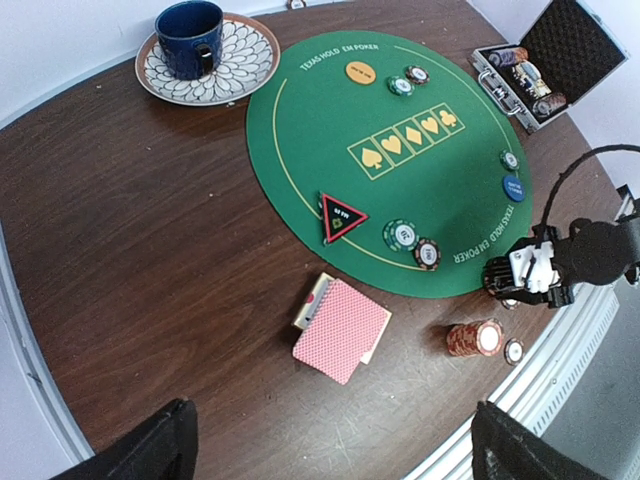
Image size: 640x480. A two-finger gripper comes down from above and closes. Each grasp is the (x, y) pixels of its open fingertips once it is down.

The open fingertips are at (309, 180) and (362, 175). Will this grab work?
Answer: No

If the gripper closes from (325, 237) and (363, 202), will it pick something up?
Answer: No

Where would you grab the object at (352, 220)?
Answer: [[310, 224], [376, 216]]

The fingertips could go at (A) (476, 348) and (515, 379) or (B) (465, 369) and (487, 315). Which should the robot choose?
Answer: B

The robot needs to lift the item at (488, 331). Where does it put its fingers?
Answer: [[471, 313], [474, 364]]

